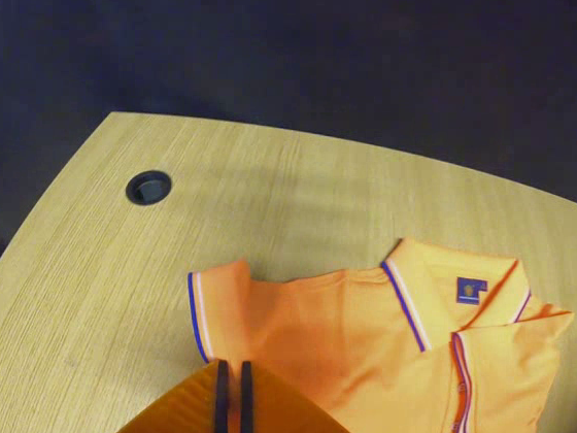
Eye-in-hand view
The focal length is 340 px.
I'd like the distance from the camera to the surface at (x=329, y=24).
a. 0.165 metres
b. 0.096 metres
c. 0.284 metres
c.
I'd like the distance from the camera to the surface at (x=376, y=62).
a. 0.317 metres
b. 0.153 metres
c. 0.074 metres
a.
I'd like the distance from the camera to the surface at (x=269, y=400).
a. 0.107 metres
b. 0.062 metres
a.
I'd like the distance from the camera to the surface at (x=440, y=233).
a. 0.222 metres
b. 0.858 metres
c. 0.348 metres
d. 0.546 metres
c.
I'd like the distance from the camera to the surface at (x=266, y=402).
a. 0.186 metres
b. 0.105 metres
b.
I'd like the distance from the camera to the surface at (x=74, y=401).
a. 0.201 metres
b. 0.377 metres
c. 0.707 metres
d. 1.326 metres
a.
